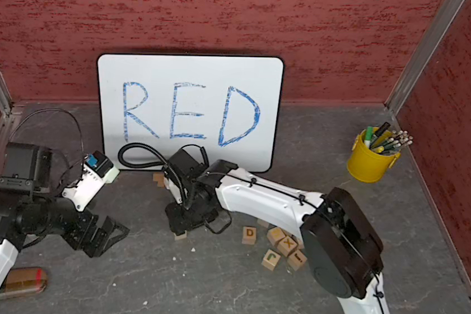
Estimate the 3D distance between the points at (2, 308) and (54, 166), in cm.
44.0
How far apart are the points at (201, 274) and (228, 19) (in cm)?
62.5
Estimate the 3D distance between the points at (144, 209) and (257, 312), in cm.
35.1
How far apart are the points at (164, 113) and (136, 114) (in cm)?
6.4
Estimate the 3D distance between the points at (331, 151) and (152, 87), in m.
0.55
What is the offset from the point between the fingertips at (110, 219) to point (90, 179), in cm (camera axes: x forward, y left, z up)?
-8.7, 1.6, 8.0
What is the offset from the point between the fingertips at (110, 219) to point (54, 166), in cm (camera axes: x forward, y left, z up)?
-11.8, 6.3, 10.2
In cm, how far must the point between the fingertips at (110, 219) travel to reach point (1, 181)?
22.8
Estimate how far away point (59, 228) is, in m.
0.61
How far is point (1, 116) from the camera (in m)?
1.26
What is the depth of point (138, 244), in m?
0.95
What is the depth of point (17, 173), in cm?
55.1
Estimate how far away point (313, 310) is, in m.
0.86
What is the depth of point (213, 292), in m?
0.88
